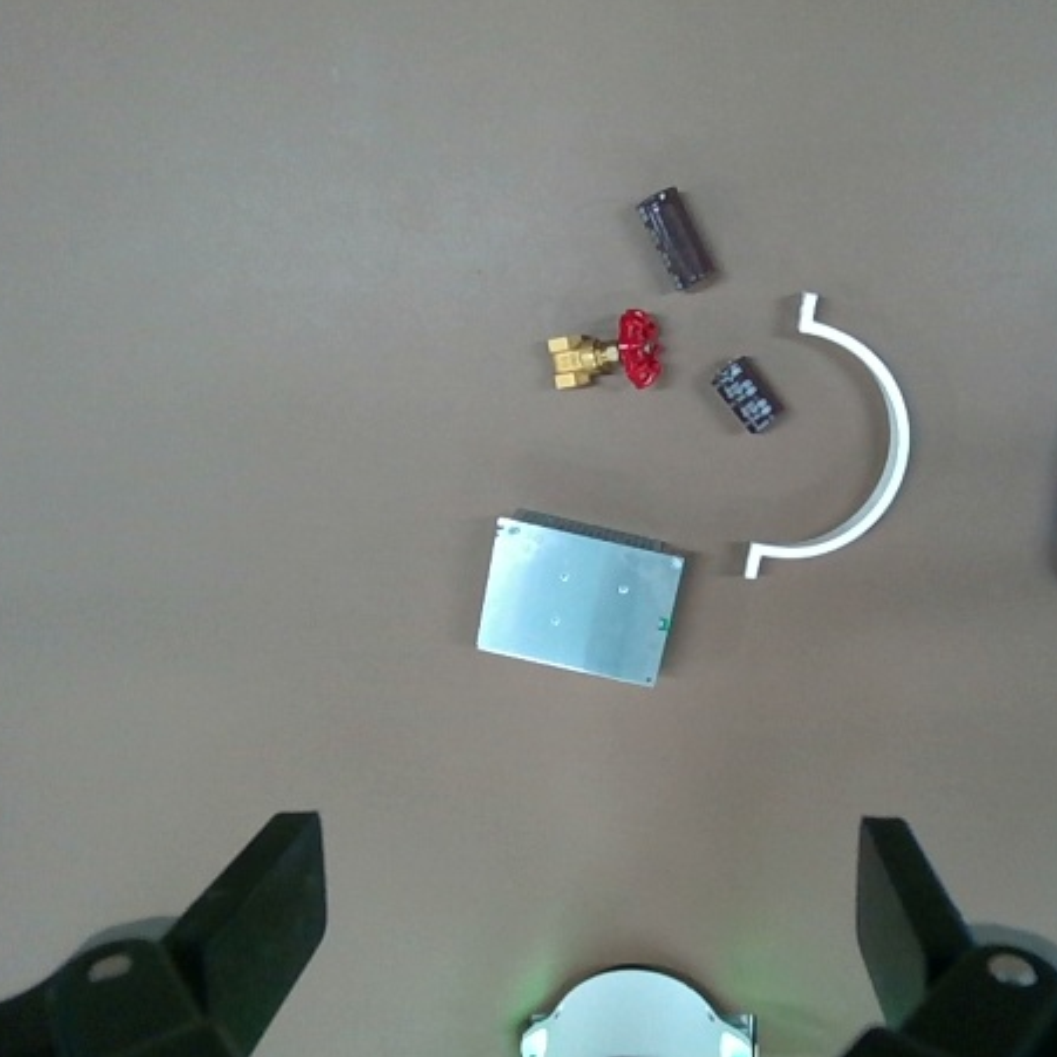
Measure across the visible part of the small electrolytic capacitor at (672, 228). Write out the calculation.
True span ≈ 6.3 cm
Edge pixels: (655, 194), (699, 282)
Span in the image = sqrt((699 - 655)^2 + (282 - 194)^2) = 98 px
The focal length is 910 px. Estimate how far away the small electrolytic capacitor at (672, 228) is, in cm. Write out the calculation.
Distance from the camera = focal length * true span / span in the image = 910 * 6.3 / 98 = 58.5 cm
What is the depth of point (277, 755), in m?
0.713
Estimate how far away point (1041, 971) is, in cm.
10.3
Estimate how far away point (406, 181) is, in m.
0.612
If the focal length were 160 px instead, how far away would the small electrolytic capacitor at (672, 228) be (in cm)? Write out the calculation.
Distance from the camera = focal length * true span / span in the image = 160 * 6.3 / 98 = 10.3 cm
